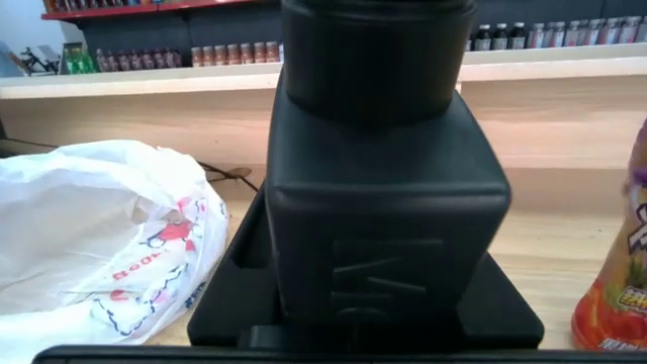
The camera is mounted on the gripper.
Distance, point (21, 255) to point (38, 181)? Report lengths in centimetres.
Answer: 9.0 centimeters
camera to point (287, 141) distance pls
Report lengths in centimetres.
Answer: 5.6 centimeters
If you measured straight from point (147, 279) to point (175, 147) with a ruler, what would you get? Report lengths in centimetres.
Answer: 34.1 centimeters
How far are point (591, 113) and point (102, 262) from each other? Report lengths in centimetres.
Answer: 67.2 centimeters
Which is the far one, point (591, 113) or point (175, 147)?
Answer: point (175, 147)
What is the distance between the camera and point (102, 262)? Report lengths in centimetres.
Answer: 38.9 centimeters
